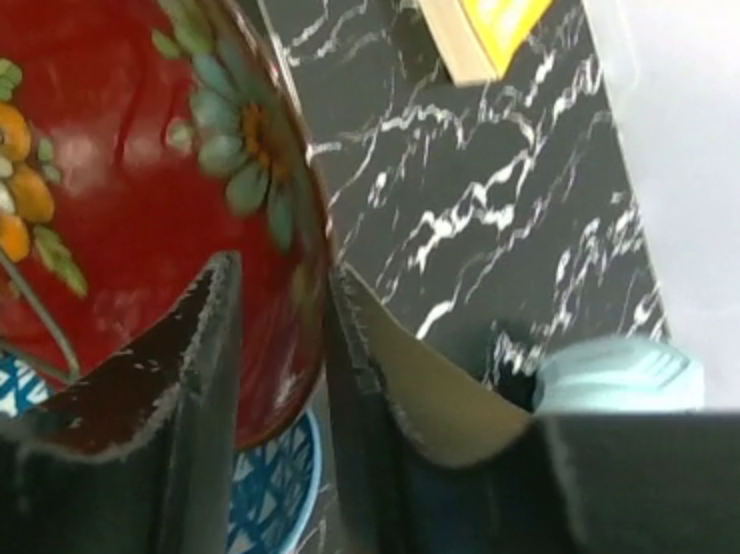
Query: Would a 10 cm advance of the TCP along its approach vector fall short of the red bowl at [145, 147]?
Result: nope
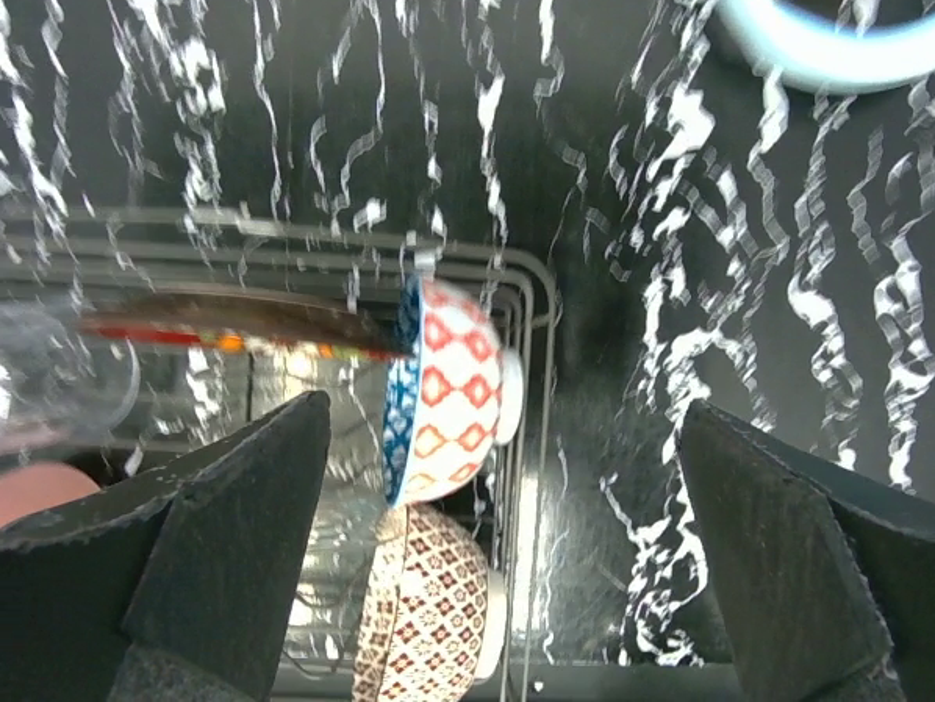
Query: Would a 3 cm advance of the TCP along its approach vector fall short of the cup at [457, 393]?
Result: yep
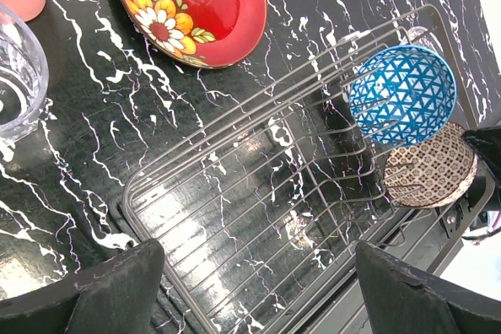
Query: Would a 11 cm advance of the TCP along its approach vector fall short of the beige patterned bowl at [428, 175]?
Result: yep
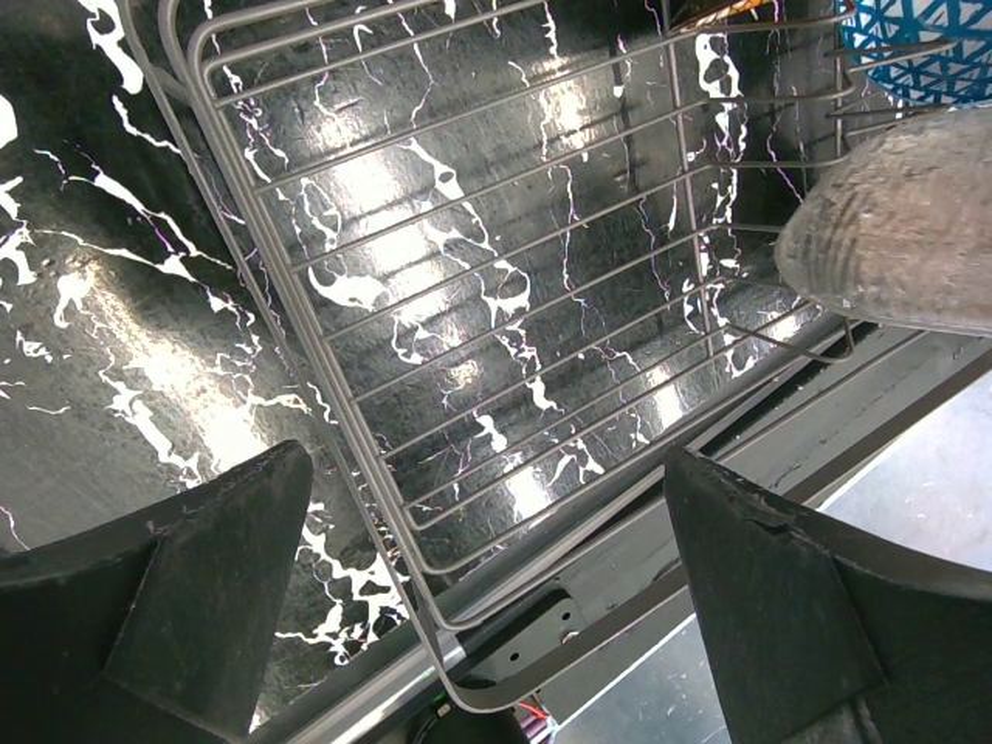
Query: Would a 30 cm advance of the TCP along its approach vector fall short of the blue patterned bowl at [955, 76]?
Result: nope
